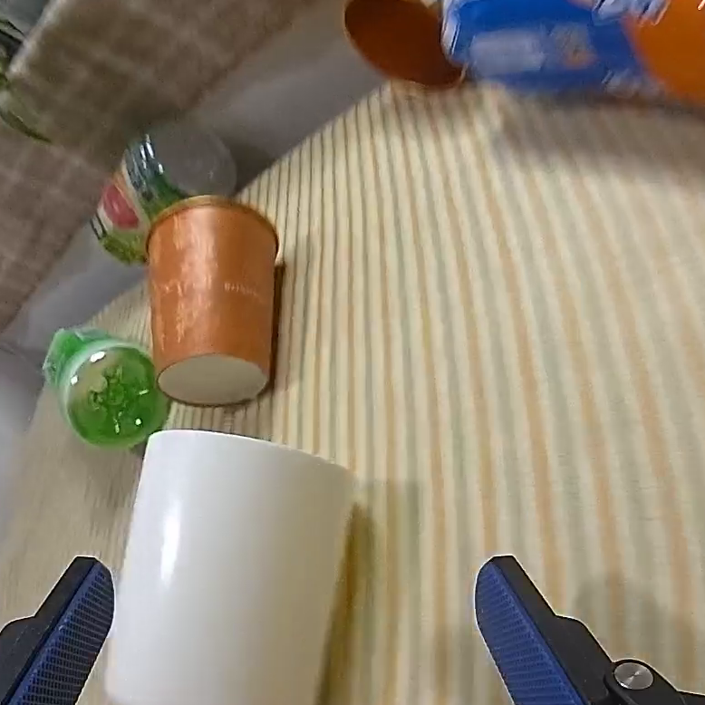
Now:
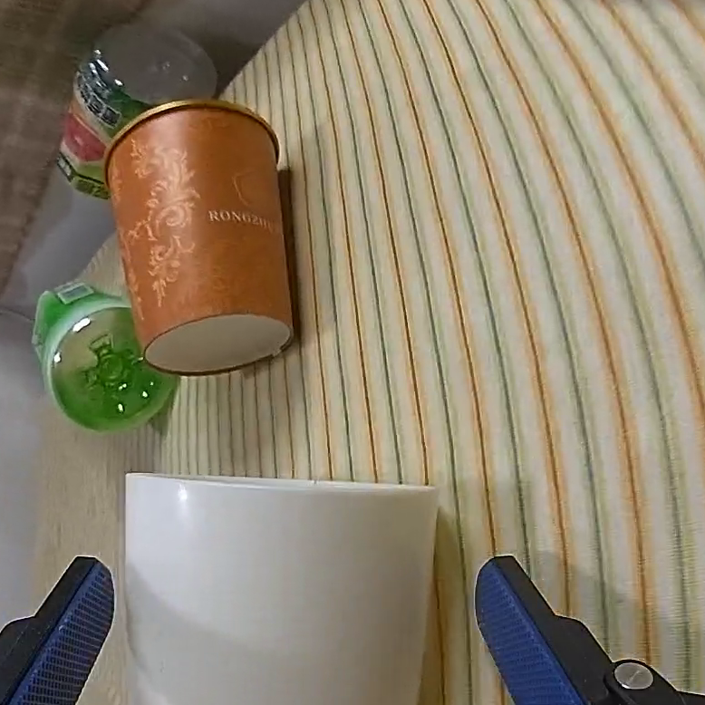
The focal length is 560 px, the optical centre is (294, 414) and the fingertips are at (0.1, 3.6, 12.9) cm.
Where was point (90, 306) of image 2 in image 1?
[105, 343]
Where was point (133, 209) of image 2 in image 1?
[168, 270]
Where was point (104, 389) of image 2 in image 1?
[107, 411]
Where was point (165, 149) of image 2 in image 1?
[198, 231]
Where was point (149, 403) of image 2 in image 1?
[142, 428]
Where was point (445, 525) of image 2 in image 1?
[359, 515]
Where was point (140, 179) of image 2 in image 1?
[177, 249]
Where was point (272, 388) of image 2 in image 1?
[245, 423]
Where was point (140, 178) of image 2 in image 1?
[177, 248]
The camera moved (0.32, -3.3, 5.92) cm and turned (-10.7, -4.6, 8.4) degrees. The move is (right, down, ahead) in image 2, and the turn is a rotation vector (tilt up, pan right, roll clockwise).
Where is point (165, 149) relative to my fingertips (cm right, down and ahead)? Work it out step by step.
Same point in image 1: (198, 231)
Lens distortion: too large to triangulate
Estimated depth ≈ 17.0 cm
Right of the camera ≈ -4.4 cm
Down from the camera ≈ -8.9 cm
Offset = (right, down, depth) - fingertips = (-4.4, -8.9, 17.0) - (0.1, 3.6, 12.9) = (-4.5, -12.5, 4.1) cm
Between the fingers? no
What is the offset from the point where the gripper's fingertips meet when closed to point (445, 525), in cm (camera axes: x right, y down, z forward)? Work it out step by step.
Same point in image 1: (359, 515)
Lens distortion: small
Without the rotation = (359, 515) rotated by (10.7, 4.6, -8.4) degrees = (410, 396)
Parallax in y = 396 - 525 = -129 px
Pixels from centre = 396 - 414 = -18 px
Depth = (focal length * move down - pixels from centre * move ahead) / parallax = (560 * (-3.3) - (-18) * 5.92) / (-129) = (-1848 - (-106.56)) / (-129) = -1741.44 / (-129) = 13.5 cm
Right of the camera ≈ 3.8 cm
Down from the camera ≈ 2.8 cm
Offset = (right, down, depth) - fingertips = (3.8, 2.8, 13.5) - (0.1, 3.6, 12.9) = (3.7, -0.8, 0.6) cm
Between the fingers? maybe
